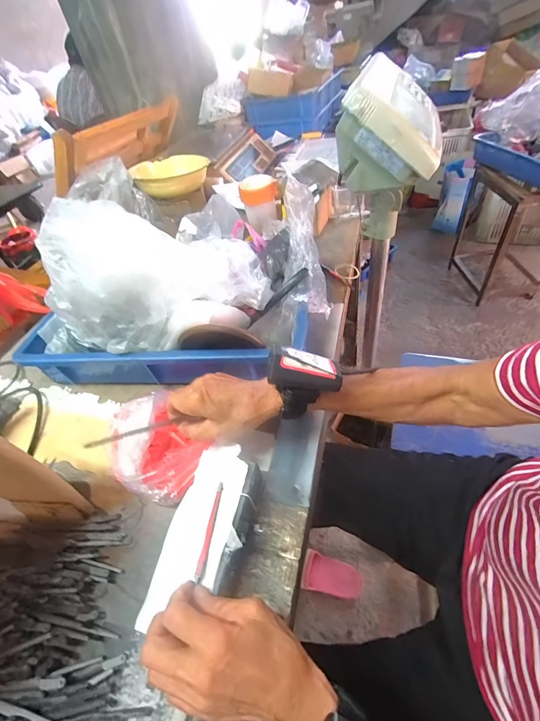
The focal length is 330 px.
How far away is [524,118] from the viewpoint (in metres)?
1.216

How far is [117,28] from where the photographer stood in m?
1.014

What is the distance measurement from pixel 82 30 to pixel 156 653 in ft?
5.145

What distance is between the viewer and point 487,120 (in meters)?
1.183

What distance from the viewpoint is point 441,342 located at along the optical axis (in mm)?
1318

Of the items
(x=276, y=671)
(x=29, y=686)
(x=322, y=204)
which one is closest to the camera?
(x=276, y=671)

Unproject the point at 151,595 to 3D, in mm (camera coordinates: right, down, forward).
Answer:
(-101, 201, 285)

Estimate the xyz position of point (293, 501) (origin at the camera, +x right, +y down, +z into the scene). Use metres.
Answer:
(0.025, 0.152, 0.358)

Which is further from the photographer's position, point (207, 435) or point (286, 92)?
point (286, 92)

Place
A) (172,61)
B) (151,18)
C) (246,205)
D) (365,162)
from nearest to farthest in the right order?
(365,162) → (246,205) → (151,18) → (172,61)

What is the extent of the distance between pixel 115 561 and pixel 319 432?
255 mm

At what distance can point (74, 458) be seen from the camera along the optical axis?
17.29 inches

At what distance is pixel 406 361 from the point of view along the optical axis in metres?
1.122

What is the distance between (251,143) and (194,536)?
1156 mm

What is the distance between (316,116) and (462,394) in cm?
123.3

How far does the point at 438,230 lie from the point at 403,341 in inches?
35.55

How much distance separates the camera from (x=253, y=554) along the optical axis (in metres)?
0.332

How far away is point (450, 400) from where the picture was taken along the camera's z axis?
1.097 feet

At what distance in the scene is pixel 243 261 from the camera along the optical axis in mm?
520

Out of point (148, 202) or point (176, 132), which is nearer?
point (148, 202)

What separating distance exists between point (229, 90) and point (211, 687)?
1550 millimetres

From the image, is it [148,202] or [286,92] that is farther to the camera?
[286,92]

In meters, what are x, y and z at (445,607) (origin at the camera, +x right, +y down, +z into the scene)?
(0.190, 0.267, 0.361)
